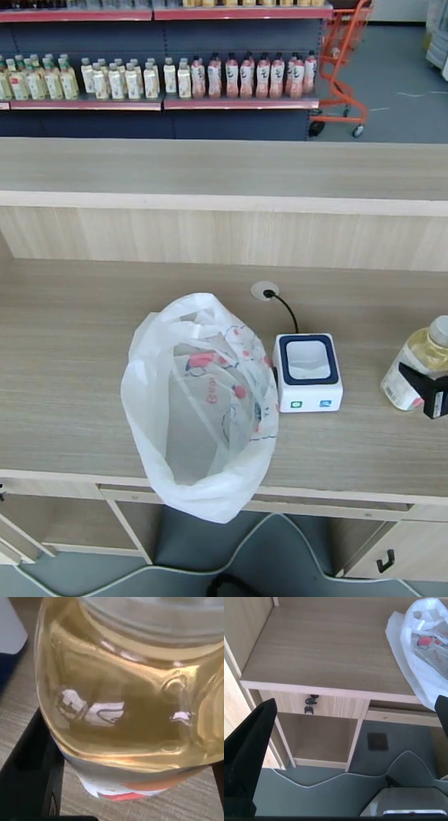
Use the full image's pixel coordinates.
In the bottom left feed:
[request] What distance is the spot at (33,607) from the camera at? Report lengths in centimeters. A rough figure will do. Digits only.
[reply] 25
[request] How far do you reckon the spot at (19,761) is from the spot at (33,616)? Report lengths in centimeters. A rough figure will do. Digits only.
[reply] 19
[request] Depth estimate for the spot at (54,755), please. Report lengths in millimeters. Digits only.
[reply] 86
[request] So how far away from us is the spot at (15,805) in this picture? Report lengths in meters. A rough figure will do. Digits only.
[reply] 0.07
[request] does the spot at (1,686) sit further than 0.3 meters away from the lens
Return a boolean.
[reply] false
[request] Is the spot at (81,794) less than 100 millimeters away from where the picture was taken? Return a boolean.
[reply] false
